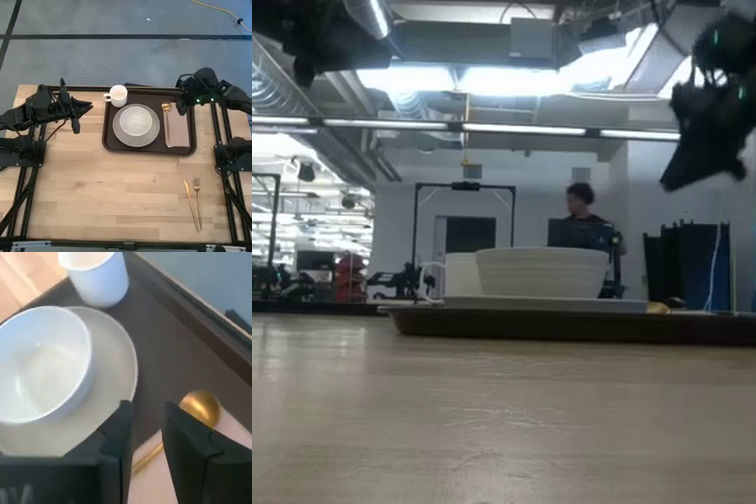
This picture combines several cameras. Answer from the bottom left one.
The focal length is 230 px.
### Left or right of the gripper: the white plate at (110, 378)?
left

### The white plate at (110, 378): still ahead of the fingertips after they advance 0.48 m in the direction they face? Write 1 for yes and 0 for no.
0

